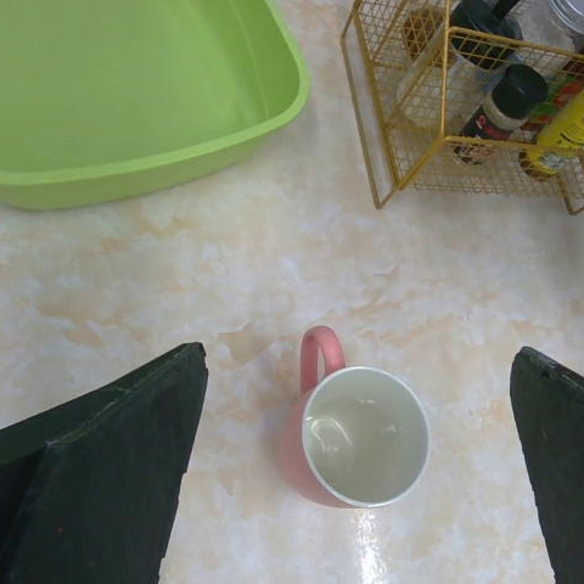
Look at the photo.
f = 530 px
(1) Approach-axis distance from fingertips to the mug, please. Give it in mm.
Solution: Approximately 79 mm.
